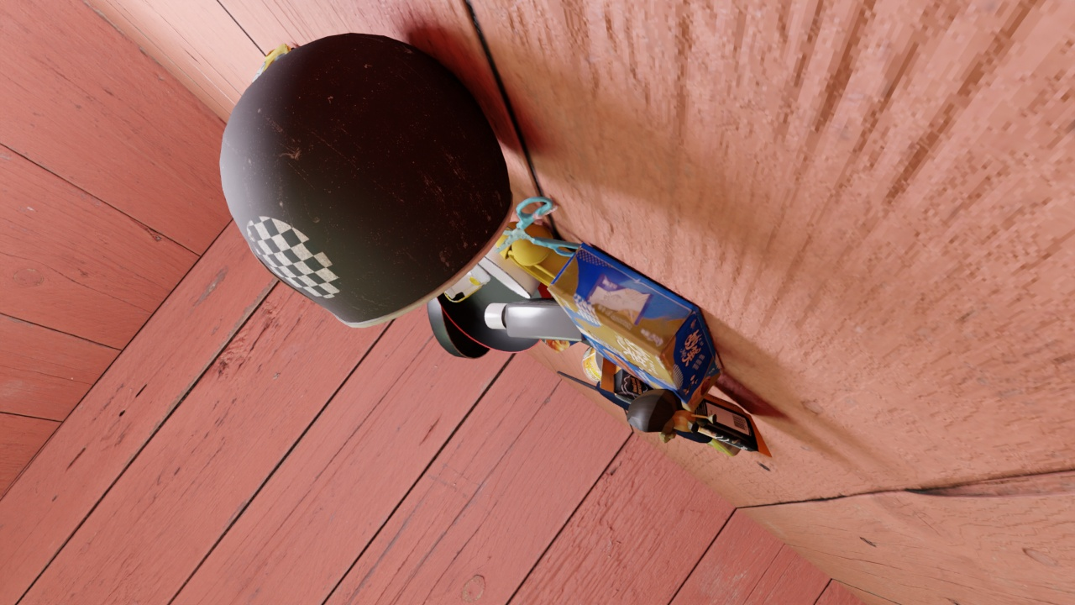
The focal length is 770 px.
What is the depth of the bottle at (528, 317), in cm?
103.8
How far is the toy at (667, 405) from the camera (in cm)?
83.6
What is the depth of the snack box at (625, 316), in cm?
87.8
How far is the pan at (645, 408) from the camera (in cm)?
128.8
